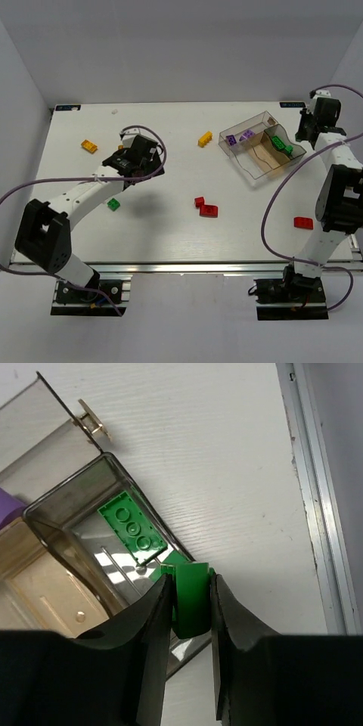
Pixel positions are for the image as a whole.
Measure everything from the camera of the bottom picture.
From the lens, the metal rail at pixel [318, 514] is about 0.291 metres away.
distance from the flat green brick at pixel [131, 525] to the metal rail at pixel [318, 514] is roughly 0.187 metres
The segment joining the spot at [180, 677] and the spot at [39, 546] has a length of 0.180 metres.
The camera sees the spot at [261, 530] at a depth of 0.282 metres.
Between the spot at [61, 555] and the flat green brick at pixel [131, 525], the object deeper in the scene is the flat green brick at pixel [131, 525].
